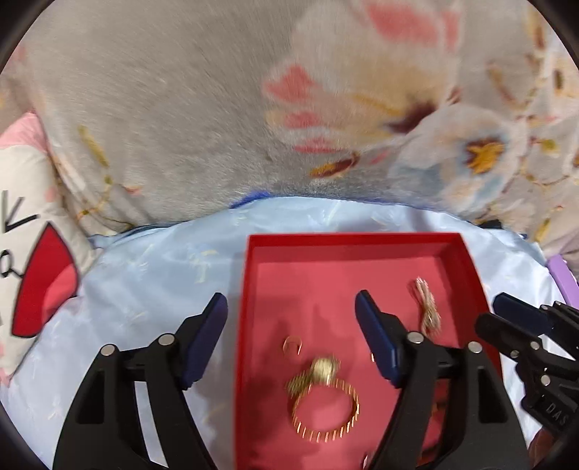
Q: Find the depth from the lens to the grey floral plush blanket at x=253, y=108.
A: 175 millimetres.
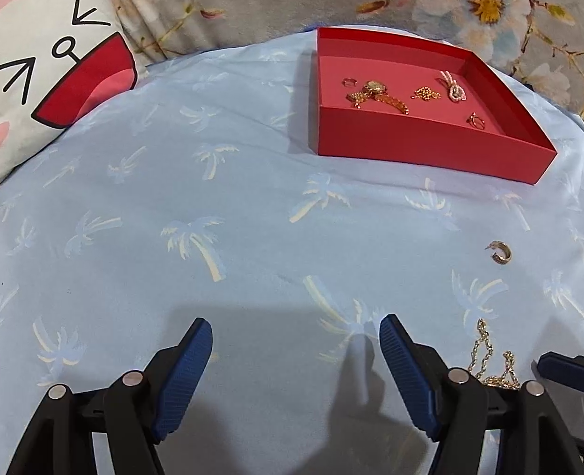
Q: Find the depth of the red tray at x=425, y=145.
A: 208 millimetres.
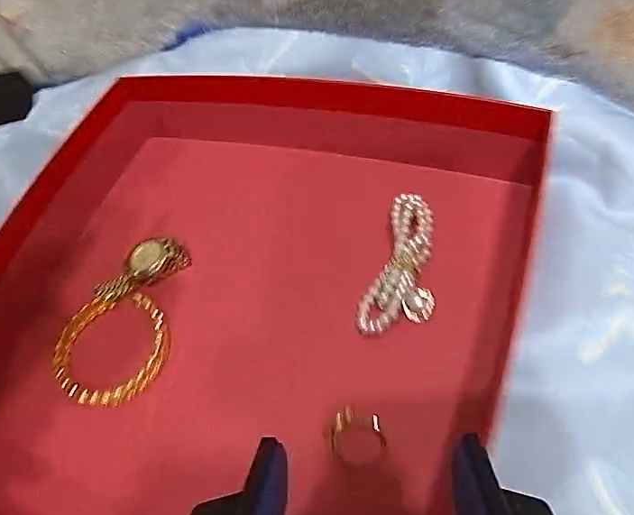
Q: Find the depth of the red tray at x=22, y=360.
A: 258 millimetres.
